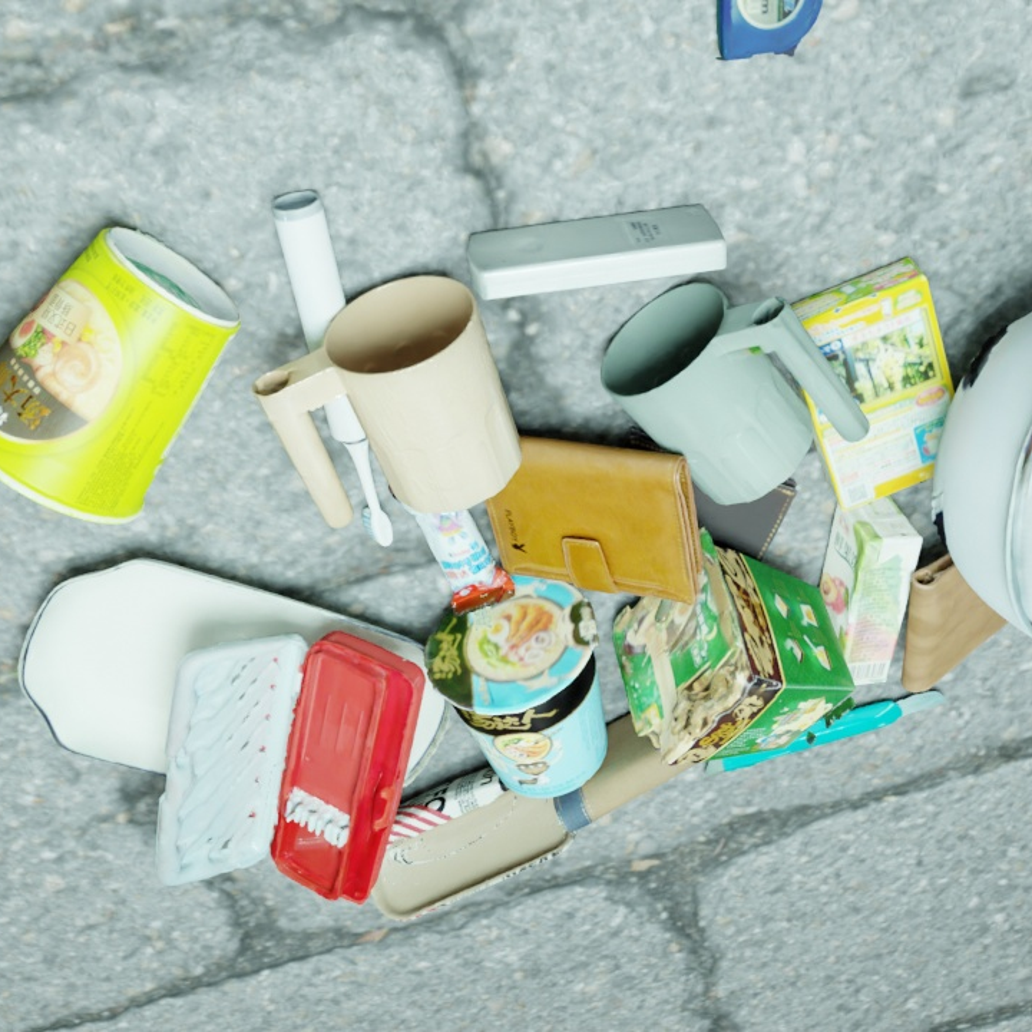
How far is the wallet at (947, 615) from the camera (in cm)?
87.5
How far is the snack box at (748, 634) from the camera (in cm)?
83.2
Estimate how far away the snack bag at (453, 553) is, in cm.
80.6
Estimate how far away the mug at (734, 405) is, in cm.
73.7
